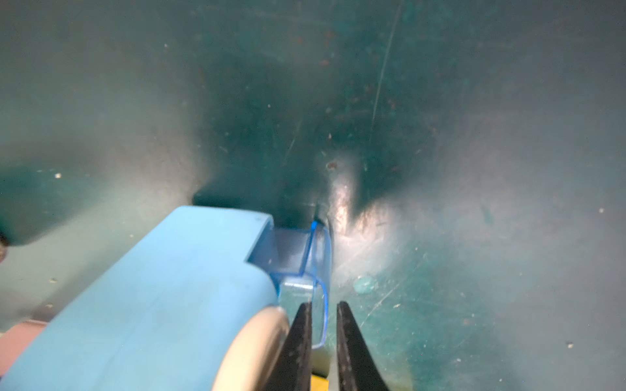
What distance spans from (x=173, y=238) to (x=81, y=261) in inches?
5.45

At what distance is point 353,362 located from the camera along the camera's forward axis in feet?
0.201

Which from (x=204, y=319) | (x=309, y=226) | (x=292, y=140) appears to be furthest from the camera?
(x=309, y=226)

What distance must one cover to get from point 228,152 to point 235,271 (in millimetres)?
49

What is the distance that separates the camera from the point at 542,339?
12.9cm

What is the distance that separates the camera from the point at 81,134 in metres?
0.108

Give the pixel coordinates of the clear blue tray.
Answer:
(304, 258)

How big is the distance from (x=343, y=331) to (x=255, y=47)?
9.6 centimetres

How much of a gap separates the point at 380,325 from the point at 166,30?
7.18 inches

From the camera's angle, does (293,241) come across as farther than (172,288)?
Yes

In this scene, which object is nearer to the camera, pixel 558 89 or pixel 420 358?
pixel 558 89

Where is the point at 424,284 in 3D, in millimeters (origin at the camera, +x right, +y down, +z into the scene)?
(61, 47, 122)

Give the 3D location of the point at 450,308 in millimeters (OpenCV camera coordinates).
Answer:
(79, 62, 128)

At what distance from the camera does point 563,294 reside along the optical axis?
0.110 meters

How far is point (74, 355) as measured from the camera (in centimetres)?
6.3

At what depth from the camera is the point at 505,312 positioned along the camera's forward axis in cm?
12.3

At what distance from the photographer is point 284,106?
86 mm

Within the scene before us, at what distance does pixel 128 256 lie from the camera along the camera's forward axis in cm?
8.9
